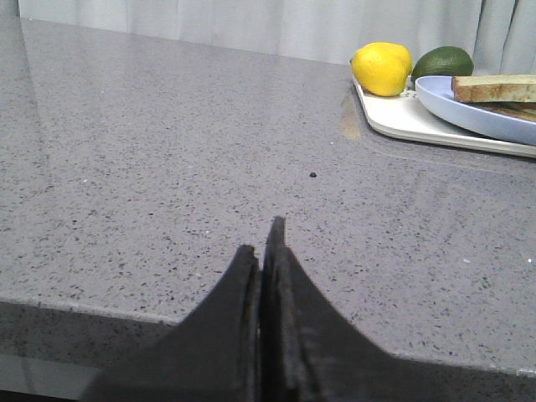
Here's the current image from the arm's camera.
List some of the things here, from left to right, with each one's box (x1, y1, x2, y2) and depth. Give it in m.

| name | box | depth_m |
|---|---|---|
| white cutting board | [353, 77, 536, 158] | 0.498 |
| green avocado | [411, 46, 474, 84] | 0.585 |
| light blue plate | [415, 75, 536, 145] | 0.563 |
| sandwich | [451, 75, 536, 121] | 0.444 |

